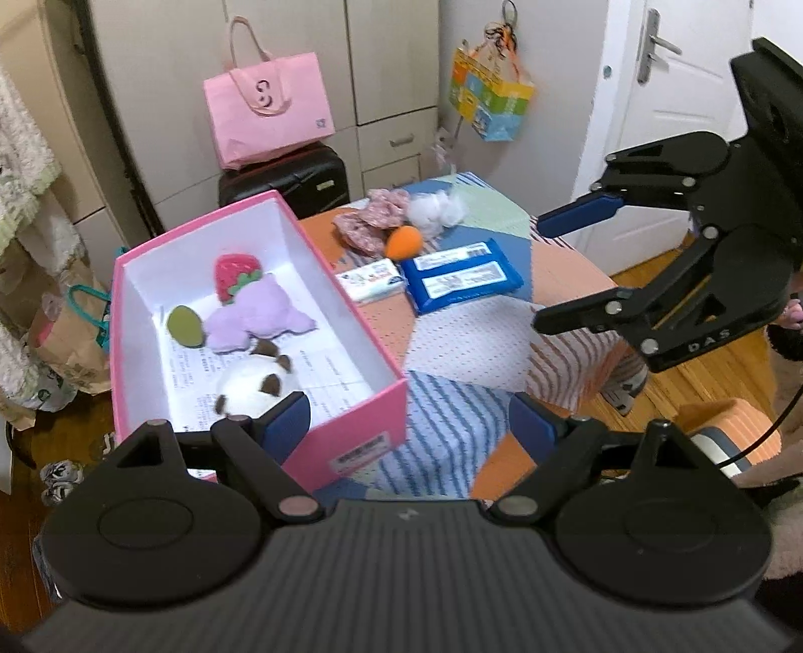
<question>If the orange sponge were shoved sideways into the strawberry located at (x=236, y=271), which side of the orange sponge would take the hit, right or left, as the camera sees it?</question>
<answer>left</answer>
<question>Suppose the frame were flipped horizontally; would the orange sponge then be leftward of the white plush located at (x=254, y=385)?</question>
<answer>yes</answer>
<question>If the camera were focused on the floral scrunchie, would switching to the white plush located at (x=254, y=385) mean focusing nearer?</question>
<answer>yes</answer>
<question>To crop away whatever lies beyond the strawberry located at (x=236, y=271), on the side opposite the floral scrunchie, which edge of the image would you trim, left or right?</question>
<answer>left</answer>
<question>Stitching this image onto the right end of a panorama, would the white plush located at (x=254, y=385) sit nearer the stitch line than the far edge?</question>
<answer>yes</answer>
